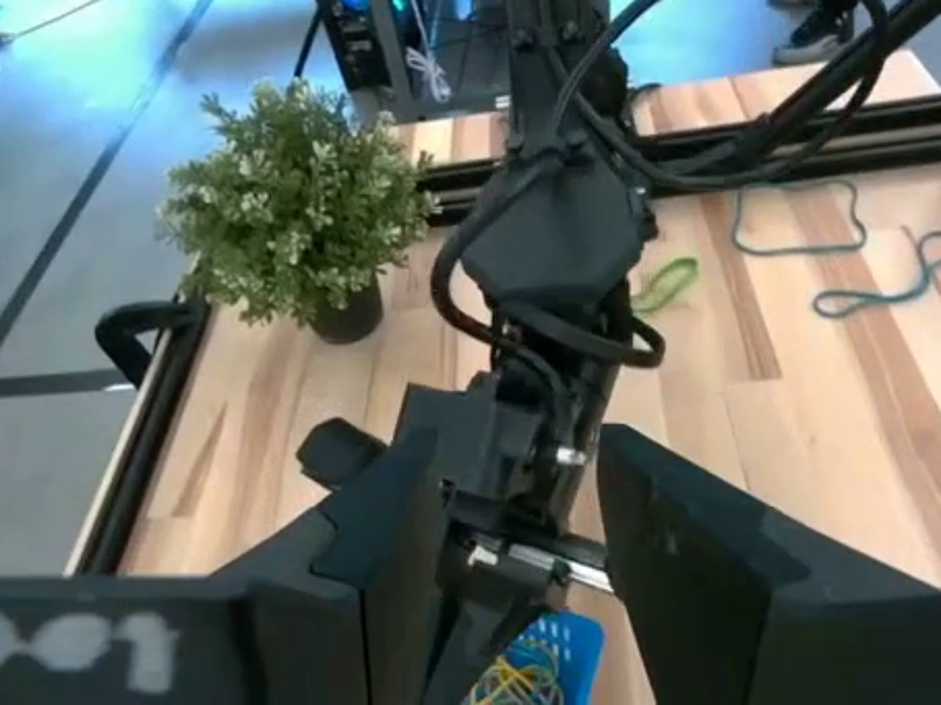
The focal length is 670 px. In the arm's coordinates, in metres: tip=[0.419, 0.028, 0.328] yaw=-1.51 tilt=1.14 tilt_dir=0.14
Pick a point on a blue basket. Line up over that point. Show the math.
Blue basket: at (567, 631)
Spot straight below the gripper: below the picture
Error right in the picture ≈ -0.008 m
Error up in the picture ≈ 0.080 m
Picture right, in the arm's axes = (cos(yaw), sin(yaw)) = (cos(-1.51), sin(-1.51)) = (0.061, -0.998)
Picture up, in the arm's axes = (-sin(yaw), cos(yaw)) = (0.998, 0.061)
Move = error right × picture right + error up × picture up = -0.008 × (0.061, -0.998) + 0.080 × (0.998, 0.061) = (0.079, 0.013) m
New position = tip + move = (0.419, 0.028) + (0.079, 0.013) = (0.498, 0.041) m
Distance to move = √(0.079² + 0.013²) = 0.080 m
Lined up before moving (within 0.02 m)? 0.080 ≥ 0.02, so no
